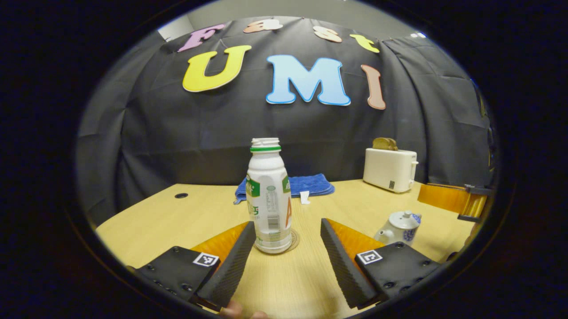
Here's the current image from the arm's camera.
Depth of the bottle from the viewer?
16.2 cm
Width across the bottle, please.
5.6 cm
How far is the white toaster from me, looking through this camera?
41.6 cm
